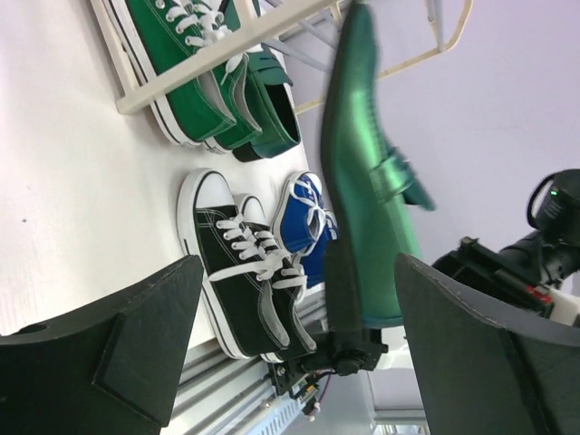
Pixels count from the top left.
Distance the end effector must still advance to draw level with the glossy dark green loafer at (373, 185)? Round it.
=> About 12 cm along the axis.
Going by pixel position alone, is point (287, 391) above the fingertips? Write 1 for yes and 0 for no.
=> 0.
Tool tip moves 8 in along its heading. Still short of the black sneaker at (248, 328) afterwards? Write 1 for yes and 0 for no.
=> 0
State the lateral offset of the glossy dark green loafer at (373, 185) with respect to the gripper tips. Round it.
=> 6 cm right, approximately.
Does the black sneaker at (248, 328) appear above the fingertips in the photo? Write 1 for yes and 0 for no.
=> 0.
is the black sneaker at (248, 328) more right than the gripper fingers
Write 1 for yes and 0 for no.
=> 0
